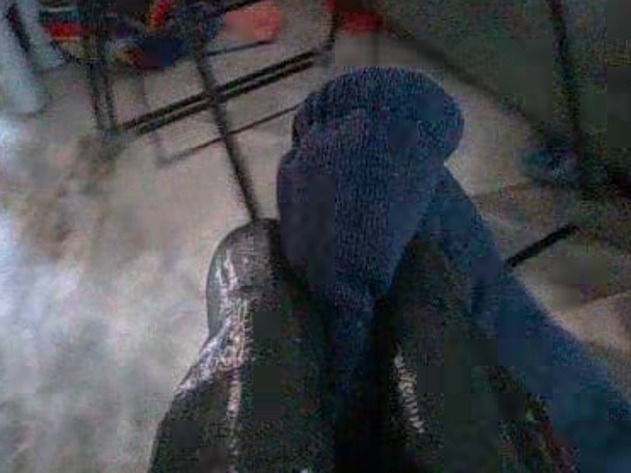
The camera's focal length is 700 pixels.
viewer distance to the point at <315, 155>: 0.074 m.
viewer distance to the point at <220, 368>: 0.062 m.
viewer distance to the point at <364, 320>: 0.068 m.
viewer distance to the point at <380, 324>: 0.068 m.
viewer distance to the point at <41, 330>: 1.069 m.
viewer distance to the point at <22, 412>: 0.956 m.
